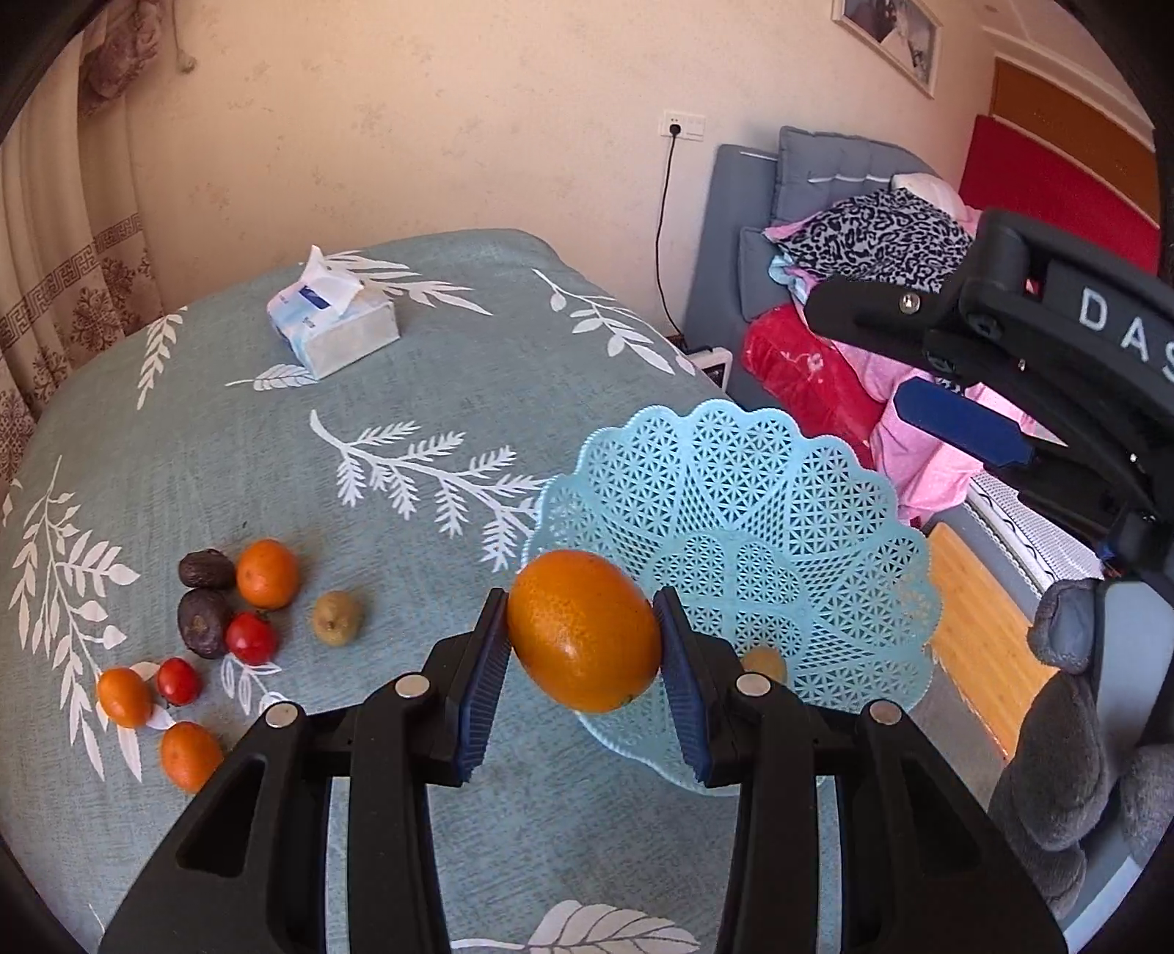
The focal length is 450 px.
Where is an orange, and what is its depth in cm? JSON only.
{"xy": [585, 634], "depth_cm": 10.1}
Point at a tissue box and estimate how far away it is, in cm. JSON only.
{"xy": [332, 319], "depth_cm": 32.3}
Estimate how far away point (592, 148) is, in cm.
103.8
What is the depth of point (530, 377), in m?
0.36
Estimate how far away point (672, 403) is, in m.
0.34
